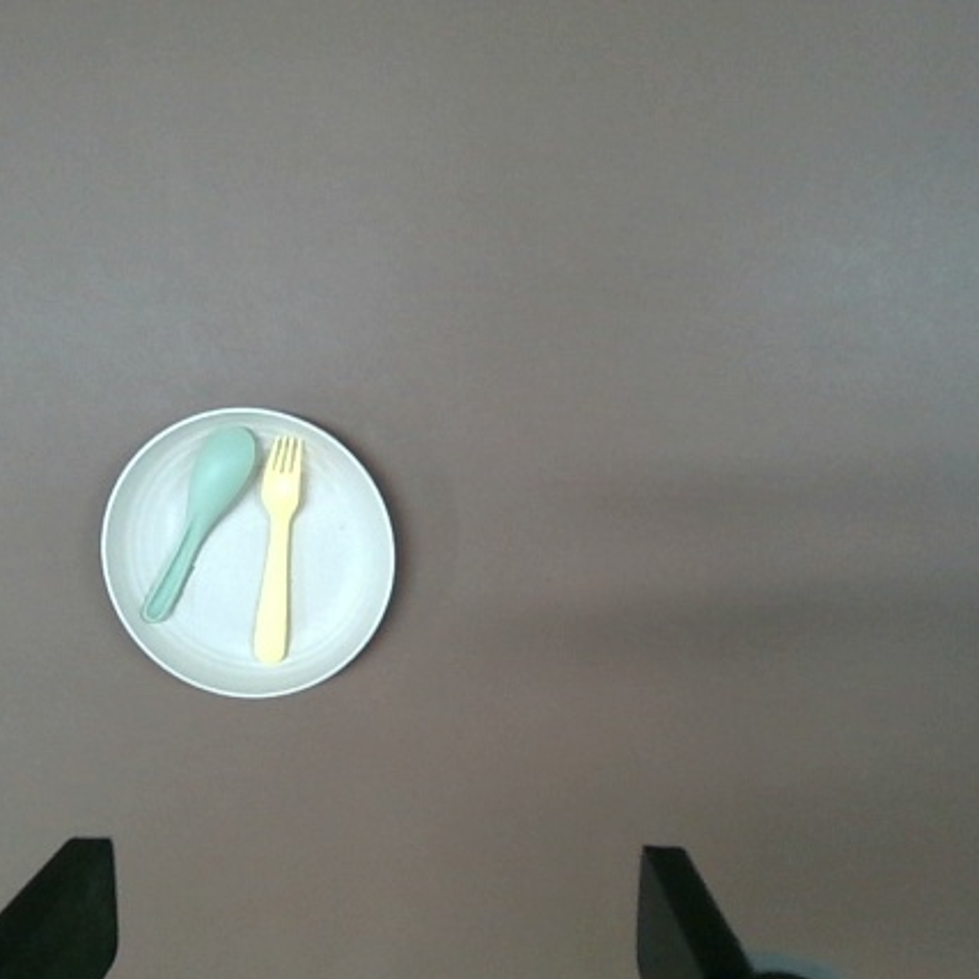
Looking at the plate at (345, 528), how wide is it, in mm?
199 mm
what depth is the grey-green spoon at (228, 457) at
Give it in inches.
23.2 in
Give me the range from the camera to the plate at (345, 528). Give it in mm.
616 mm
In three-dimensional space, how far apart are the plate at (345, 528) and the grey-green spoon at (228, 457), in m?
0.092 m
